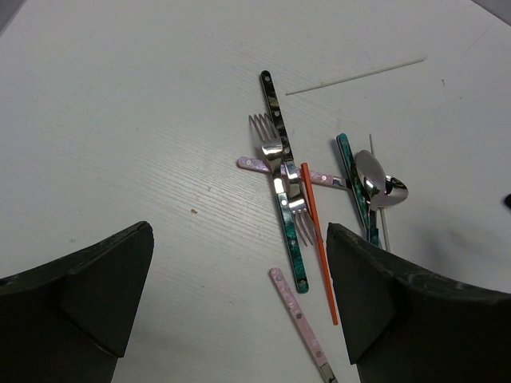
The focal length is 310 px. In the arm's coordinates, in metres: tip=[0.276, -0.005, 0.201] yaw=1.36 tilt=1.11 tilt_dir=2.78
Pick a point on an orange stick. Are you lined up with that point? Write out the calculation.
Orange stick: pixel (306, 175)
Where the gripper would land if lowered vertically: (193, 245)
Gap right in the picture ≈ 0.123 m
Gap up in the picture ≈ 0.080 m
Picture right, in the arm's axes = (cos(yaw), sin(yaw)) = (cos(1.36), sin(1.36)) = (0.209, 0.978)
Picture up, in the arm's axes = (-sin(yaw), cos(yaw)) = (-0.978, 0.209)
Move = gap right × picture right + gap up × picture up = 0.123 × (0.209, 0.978) + 0.080 × (-0.978, 0.209) = (-0.053, 0.137) m
Goal = tip + move = (0.276, -0.005) + (-0.053, 0.137) = (0.223, 0.132) m
Length of the move = √((-0.053)² + 0.137²) = 0.147 m
Lined up (within 0.02 m)? 0.147 ≥ 0.02, so no
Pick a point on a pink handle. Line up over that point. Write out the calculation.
Pink handle: pixel (275, 273)
Where the gripper would land if lowered vertically: (193, 245)
Gap right in the picture ≈ 0.089 m
Gap up in the picture ≈ -0.029 m
Picture right, in the arm's axes = (cos(yaw), sin(yaw)) = (cos(1.36), sin(1.36)) = (0.209, 0.978)
Picture up, in the arm's axes = (-sin(yaw), cos(yaw)) = (-0.978, 0.209)
Move = gap right × picture right + gap up × picture up = 0.089 × (0.209, 0.978) + (-0.029) × (-0.978, 0.209) = (0.047, 0.081) m
Goal = tip + move = (0.276, -0.005) + (0.047, 0.081) = (0.323, 0.076) m
Length of the move = √(0.047² + 0.081²) = 0.094 m
Lined up to begin with (within 0.02 m)? 0.094 ≥ 0.02, so no
